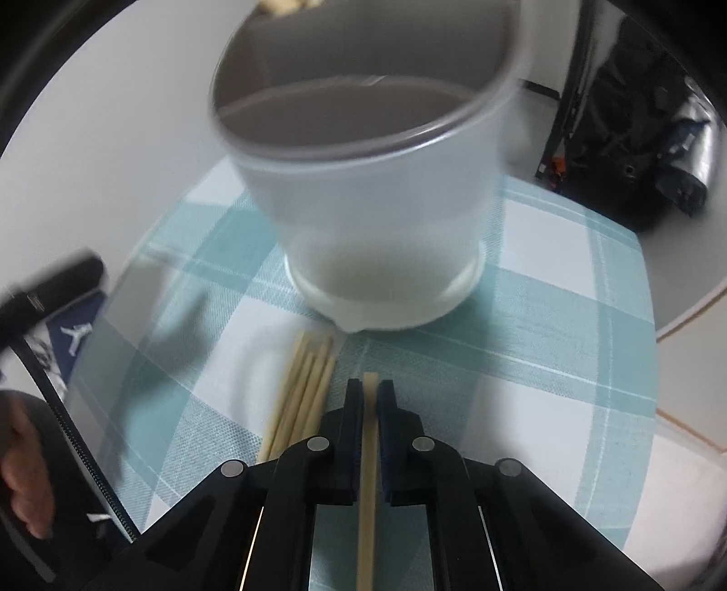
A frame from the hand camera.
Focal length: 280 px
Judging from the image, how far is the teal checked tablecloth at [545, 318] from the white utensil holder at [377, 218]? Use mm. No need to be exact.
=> 125
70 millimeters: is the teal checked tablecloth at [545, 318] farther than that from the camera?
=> yes
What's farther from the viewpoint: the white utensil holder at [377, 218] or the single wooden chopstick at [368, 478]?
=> single wooden chopstick
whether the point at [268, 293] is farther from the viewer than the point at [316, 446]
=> yes
